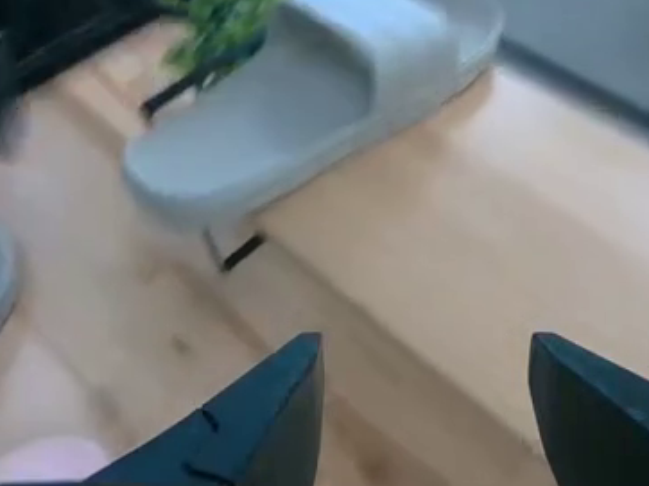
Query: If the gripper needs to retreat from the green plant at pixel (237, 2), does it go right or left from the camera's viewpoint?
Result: right
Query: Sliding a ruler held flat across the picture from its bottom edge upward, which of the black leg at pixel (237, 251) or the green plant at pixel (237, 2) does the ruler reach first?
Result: the black leg
